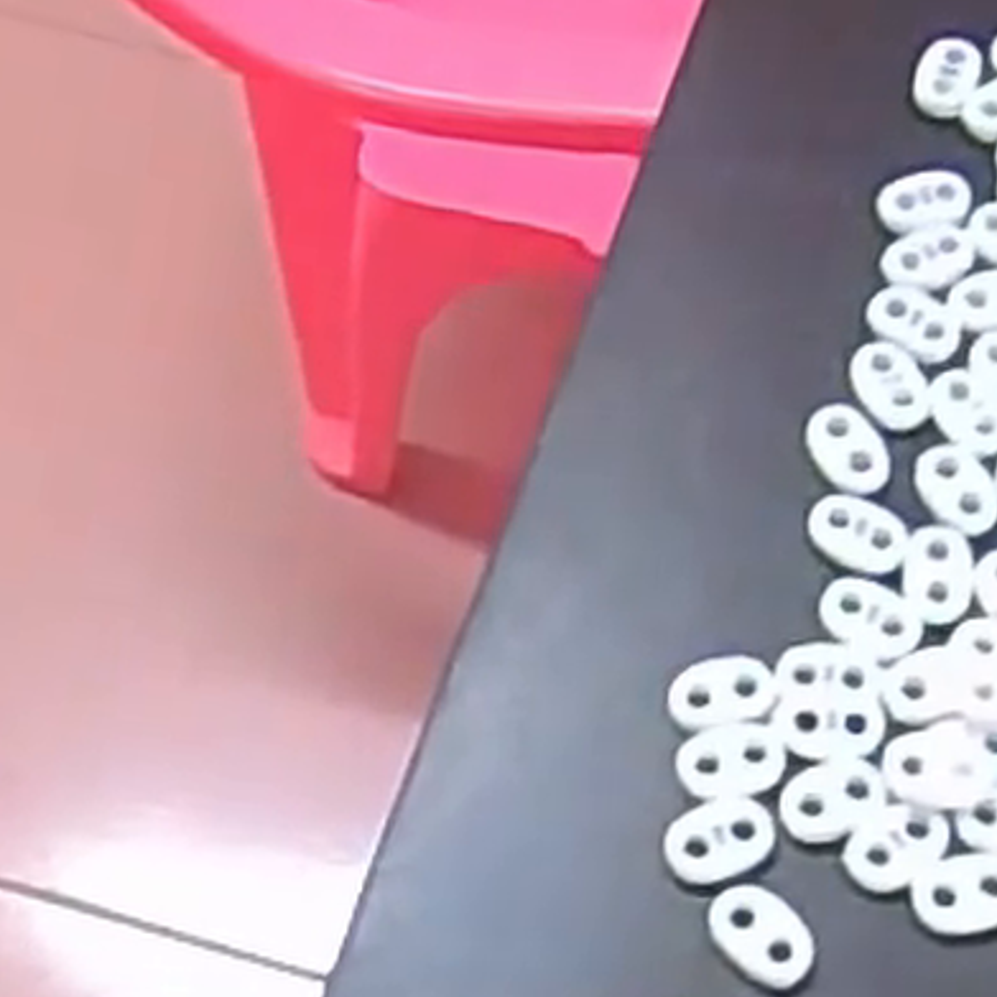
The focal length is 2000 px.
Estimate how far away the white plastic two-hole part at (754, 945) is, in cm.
39.8
